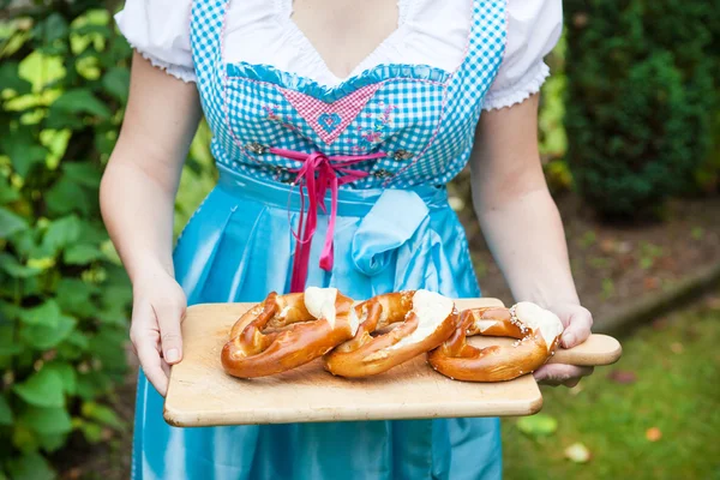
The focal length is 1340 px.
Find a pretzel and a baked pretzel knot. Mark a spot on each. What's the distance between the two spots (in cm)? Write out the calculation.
Pretzel: pixel (498, 358), depth ≈ 135.8 cm
Baked pretzel knot: pixel (288, 331), depth ≈ 135.8 cm
Difference in the image plane ≈ 21.5 cm
Depth difference = 135.8 − 135.8 = 0.0 cm
Total distance = √(difference in the image plane² + depth difference²) = √(21.5² + 0.0²) = 21.5 cm
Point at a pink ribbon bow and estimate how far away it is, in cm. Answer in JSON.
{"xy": [316, 193], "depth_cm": 151.6}
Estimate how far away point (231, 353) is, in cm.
133.4
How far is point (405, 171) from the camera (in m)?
1.530
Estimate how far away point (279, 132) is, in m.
1.496
